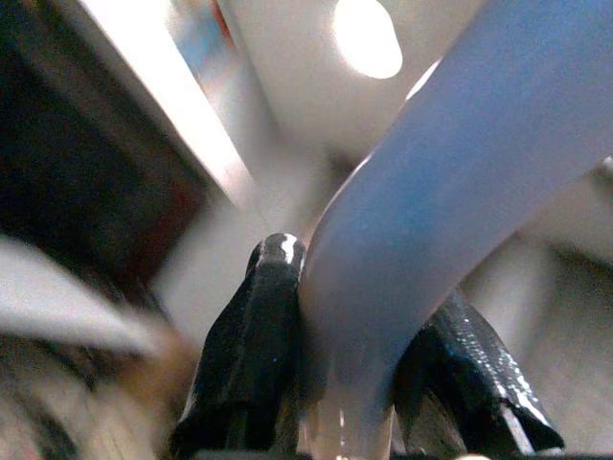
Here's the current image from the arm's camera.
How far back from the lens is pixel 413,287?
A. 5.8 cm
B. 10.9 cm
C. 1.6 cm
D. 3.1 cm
A.
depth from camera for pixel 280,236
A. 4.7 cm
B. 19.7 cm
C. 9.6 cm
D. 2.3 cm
C.
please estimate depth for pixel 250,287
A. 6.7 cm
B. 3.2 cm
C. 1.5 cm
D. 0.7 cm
A.
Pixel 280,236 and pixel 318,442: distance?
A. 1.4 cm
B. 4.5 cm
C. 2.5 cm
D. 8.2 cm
B.
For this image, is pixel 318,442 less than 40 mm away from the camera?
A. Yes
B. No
B.
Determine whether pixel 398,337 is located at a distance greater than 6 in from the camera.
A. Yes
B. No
B.
